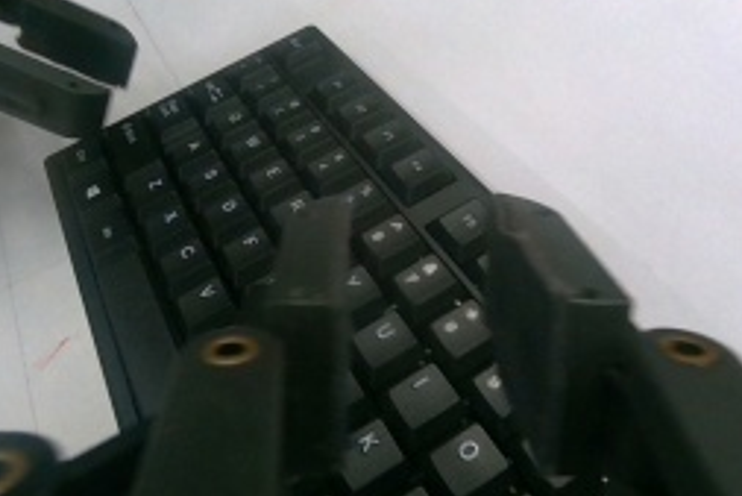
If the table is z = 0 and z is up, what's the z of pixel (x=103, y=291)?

About 17mm.

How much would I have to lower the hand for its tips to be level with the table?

About 80mm.

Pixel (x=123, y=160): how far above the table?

About 18mm.

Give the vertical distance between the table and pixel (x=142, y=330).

About 18mm.

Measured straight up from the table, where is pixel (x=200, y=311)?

About 20mm.

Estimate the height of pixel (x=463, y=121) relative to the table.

About 0mm.

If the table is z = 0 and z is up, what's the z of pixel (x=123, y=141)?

About 18mm.

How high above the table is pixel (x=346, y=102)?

About 19mm.

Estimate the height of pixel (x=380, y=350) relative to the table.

About 22mm.

